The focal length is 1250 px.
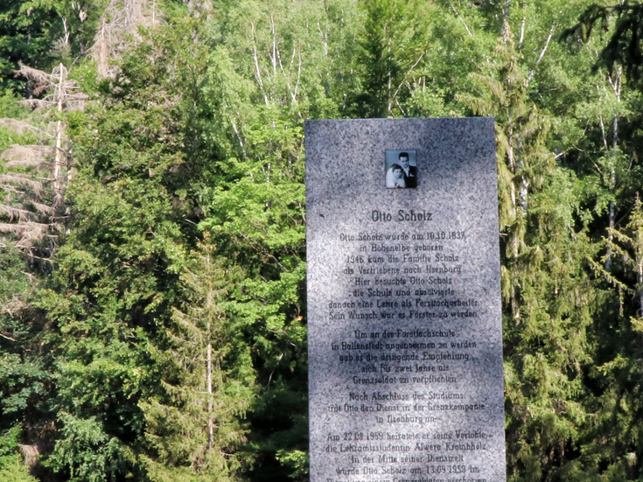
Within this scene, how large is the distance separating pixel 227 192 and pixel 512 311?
31.6 ft

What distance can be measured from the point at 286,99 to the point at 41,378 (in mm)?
12859

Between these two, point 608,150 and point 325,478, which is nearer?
point 325,478

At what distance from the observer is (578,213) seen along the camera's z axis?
34768 mm

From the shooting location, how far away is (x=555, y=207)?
3177 centimetres

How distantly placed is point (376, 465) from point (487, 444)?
0.58m

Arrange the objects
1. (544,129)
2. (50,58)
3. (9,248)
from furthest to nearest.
(50,58), (9,248), (544,129)

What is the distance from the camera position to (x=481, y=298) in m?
6.54

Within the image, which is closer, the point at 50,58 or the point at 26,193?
the point at 26,193

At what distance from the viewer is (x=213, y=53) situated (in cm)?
3862

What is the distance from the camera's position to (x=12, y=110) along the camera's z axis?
5420 centimetres

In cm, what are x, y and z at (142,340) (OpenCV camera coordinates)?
(-562, 313, 3904)

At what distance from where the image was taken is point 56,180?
149ft

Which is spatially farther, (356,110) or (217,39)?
(217,39)

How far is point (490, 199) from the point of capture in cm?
666

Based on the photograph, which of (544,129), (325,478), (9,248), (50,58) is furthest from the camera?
(50,58)

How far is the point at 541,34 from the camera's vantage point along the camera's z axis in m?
34.3

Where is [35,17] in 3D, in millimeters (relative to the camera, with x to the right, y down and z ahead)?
(-12492, -9761, 54681)

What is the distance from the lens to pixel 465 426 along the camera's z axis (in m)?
6.46

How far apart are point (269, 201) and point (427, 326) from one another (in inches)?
1200

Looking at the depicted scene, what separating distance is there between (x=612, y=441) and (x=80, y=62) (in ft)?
140

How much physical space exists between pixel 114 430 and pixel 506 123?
1737 centimetres

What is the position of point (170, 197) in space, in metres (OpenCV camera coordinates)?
(-4.75, -1.36, 39.22)
